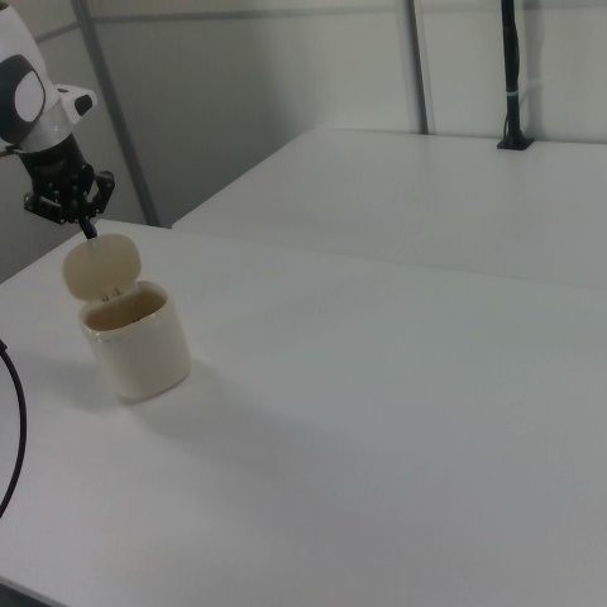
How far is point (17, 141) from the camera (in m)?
0.901
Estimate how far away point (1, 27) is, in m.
0.890
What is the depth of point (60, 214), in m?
1.109
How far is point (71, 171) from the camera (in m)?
1.045
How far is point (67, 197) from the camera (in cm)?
109.2
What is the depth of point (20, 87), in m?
0.882
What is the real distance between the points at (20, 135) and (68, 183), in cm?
18.2
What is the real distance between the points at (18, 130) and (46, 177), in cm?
15.2
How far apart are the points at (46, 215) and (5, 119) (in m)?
0.251
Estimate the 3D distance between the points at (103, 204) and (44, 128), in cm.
15.8
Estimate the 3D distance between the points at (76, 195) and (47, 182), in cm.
5.2
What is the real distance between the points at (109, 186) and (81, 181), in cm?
3.7
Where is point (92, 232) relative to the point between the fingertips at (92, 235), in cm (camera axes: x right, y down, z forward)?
0.7, -0.4, -1.7
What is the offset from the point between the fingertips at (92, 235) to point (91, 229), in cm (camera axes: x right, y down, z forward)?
0.6, -0.8, -2.1
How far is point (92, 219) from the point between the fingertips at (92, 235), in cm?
3.6
